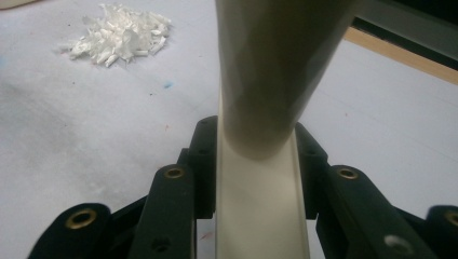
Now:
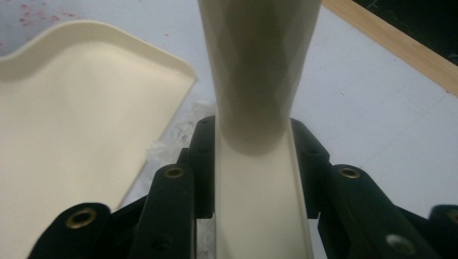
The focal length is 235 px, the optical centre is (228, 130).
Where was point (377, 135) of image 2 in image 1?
[199, 13]
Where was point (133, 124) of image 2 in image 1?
[63, 21]
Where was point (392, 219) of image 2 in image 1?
on the gripper
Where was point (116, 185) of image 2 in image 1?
[59, 40]
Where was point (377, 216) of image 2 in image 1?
on the gripper
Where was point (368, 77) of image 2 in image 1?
out of view
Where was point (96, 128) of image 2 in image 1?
[42, 24]
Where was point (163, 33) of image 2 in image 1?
out of view
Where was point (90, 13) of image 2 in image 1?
out of view
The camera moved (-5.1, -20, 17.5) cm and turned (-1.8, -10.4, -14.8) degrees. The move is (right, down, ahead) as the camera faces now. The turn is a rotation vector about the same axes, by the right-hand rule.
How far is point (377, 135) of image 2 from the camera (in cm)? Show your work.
In image 1: (199, 13)
Lens distortion: small
With the camera's turn undone = (199, 13) rotated by (1.8, 10.4, 14.8) degrees = (274, 5)
Disparity in y = 5 - 135 = -130 px
Pixels from centre = 5 - 130 = -125 px
Depth = (focal length * move down - pixels from centre * move ahead) / disparity = (235 * (-20) - (-125) * 17.5) / (-130) = (-4700 - (-2187.5)) / (-130) = -2512.5 / (-130) = 19.3 cm
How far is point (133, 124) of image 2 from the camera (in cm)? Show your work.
In image 1: (63, 21)
Lens distortion: small
With the camera's turn undone = (63, 21) rotated by (1.8, 10.4, 14.8) degrees = (148, -8)
Disparity in y = -8 - 124 = -132 px
Pixels from centre = -8 - 130 = -138 px
Depth = (focal length * move down - pixels from centre * move ahead) / disparity = (235 * (-20) - (-138) * 17.5) / (-132) = (-4700 - (-2415)) / (-132) = -2285 / (-132) = 17.3 cm
